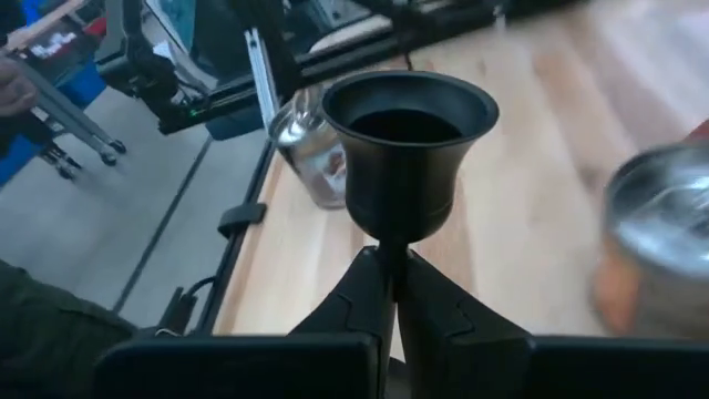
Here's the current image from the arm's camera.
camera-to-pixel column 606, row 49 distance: 0.356 m
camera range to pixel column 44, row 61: 2.753 m
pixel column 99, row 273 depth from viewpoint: 1.902 m
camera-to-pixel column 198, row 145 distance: 2.438 m
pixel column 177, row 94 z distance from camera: 0.638 m
